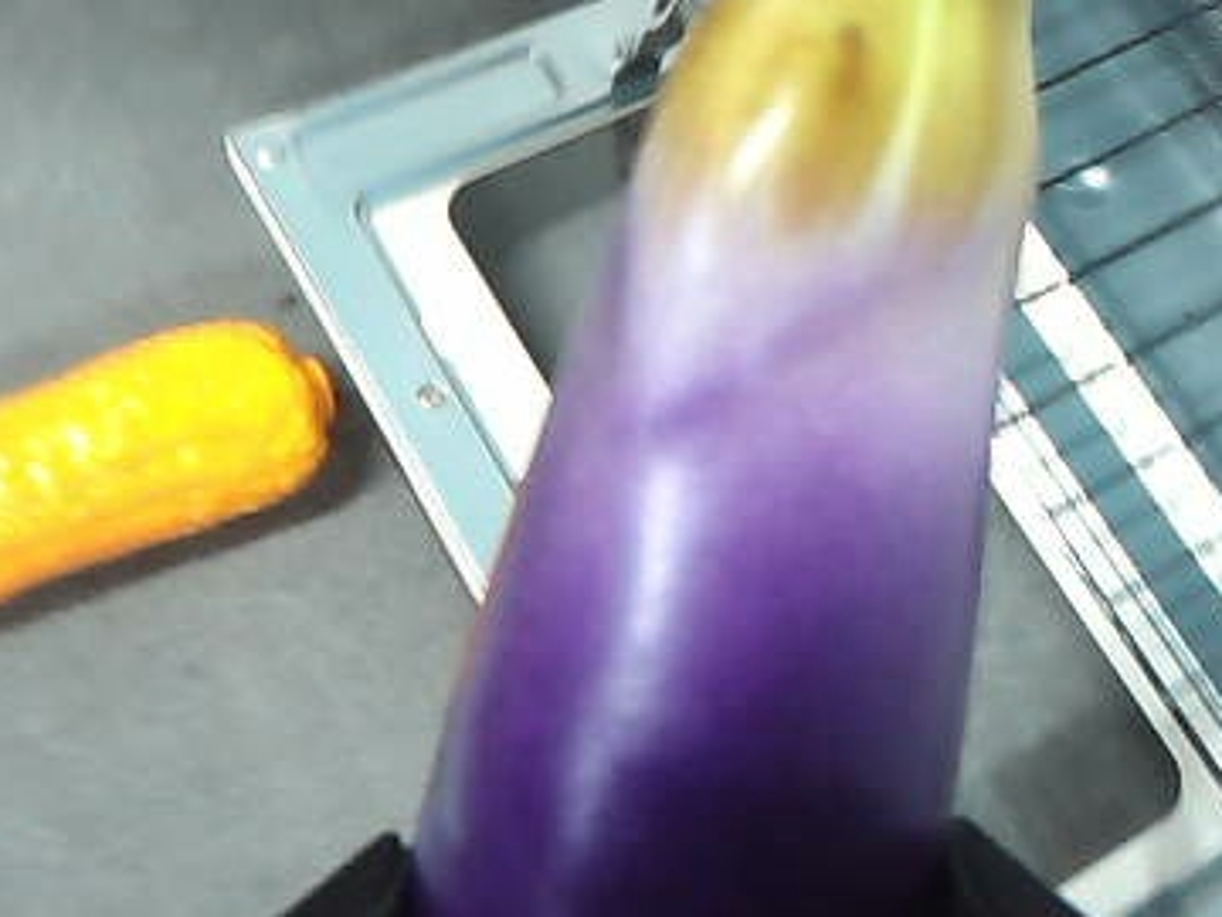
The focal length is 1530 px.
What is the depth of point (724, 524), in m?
0.097
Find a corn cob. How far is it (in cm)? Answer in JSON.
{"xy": [32, 490], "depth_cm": 34.4}
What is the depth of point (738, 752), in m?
0.097
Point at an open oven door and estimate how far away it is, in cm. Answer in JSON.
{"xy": [368, 242], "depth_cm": 37.8}
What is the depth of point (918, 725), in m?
0.104
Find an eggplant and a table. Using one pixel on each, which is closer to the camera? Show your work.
Eggplant: at (741, 555), depth ≈ 9.7 cm
Table: at (66, 113), depth ≈ 42.1 cm
Depths: 9.7 < 42.1
Closer to the camera: eggplant
